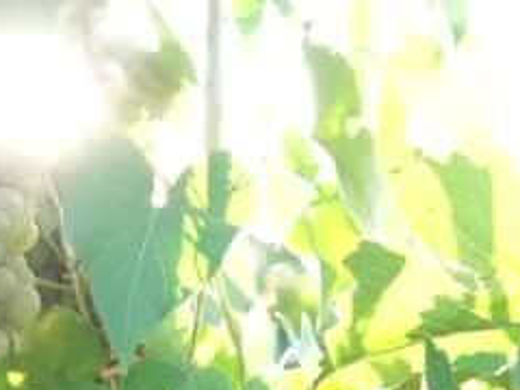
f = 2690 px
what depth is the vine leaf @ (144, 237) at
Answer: 135 centimeters.
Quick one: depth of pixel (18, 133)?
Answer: 144 centimeters.
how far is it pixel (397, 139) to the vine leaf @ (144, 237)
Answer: 15 centimeters.
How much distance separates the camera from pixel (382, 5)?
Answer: 157 centimeters.
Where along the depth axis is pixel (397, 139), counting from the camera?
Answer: 141 centimeters.
